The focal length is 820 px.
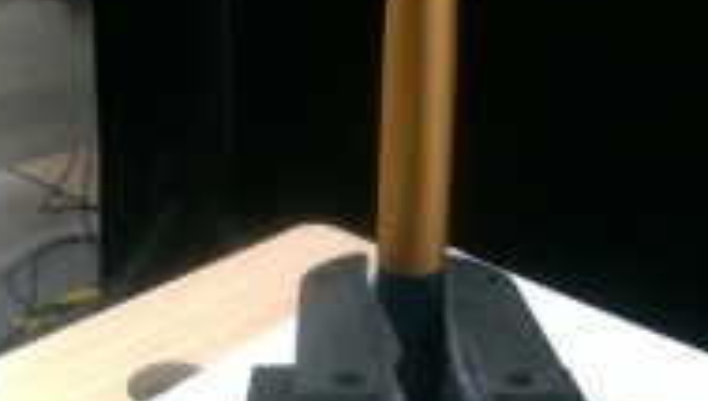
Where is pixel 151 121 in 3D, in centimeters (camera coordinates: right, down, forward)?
(-35.7, -13.7, 143.7)

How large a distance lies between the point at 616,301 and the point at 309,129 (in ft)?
1.912

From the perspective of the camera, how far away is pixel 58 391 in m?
0.414

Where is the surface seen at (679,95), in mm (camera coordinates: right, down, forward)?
(404, -128, 1041)

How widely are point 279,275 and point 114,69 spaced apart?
2.869ft

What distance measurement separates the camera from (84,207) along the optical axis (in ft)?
6.836

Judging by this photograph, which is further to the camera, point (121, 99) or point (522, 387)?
point (121, 99)

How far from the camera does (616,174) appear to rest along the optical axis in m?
1.109

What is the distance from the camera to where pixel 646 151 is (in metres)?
1.079

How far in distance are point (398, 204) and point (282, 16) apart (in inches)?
52.62

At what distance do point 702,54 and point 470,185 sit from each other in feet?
1.208

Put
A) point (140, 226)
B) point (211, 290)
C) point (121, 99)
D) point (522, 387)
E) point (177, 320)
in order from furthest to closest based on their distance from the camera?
point (140, 226) → point (121, 99) → point (211, 290) → point (177, 320) → point (522, 387)

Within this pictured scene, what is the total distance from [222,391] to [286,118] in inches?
41.96

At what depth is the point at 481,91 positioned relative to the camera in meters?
1.195

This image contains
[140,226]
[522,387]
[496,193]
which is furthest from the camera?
[140,226]

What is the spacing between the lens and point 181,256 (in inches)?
62.33

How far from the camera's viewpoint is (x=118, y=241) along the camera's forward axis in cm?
150.4

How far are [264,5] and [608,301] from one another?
29.11 inches

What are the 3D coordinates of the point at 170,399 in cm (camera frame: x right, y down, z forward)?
(-9.1, 9.8, 39.0)

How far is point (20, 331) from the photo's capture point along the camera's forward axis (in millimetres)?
1627

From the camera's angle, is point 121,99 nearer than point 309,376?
No

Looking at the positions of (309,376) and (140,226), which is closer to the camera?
(309,376)

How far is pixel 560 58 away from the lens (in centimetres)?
111.7
